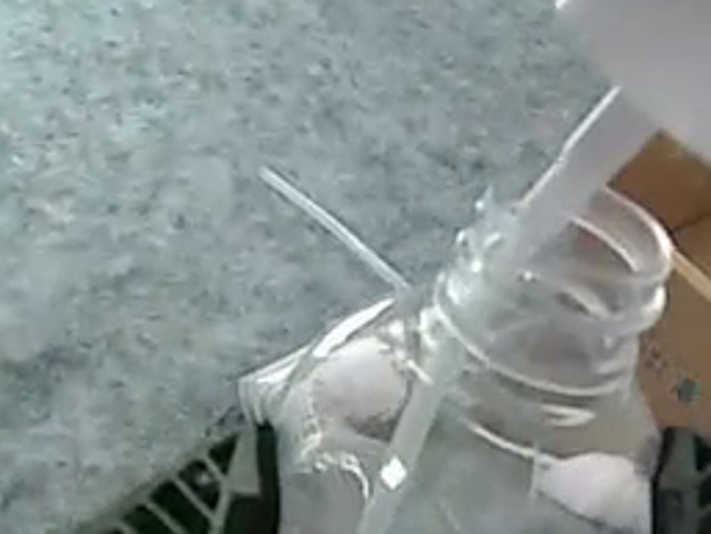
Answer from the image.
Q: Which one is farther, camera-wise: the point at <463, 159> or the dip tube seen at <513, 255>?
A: the point at <463, 159>
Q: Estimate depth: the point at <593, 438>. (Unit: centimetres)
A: ~12.5 cm
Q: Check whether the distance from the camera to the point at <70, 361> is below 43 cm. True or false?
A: true
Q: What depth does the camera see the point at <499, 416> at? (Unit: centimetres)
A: ~12.3 cm
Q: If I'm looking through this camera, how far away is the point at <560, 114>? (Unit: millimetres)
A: ~359 mm
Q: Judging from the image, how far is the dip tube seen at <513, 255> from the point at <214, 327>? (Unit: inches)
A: ~6.8 in
